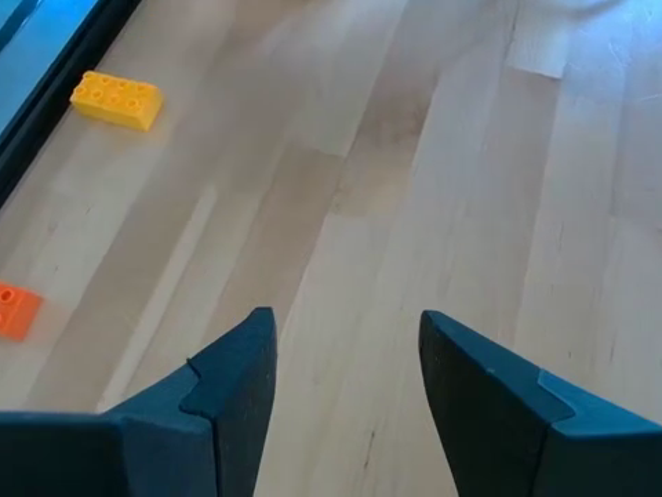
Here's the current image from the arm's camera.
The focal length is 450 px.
Figure out the length of the yellow block at pixel (116, 101). Round it.
7 cm.
Between the yellow block at pixel (116, 101) and the orange-red block at pixel (3, 309), what's the distance? Round it.
18 cm.
narrower than 8 cm, the yellow block at pixel (116, 101)?
Yes.
Can you tell how far the yellow block at pixel (116, 101) is from the camera? Round it.
35 cm.
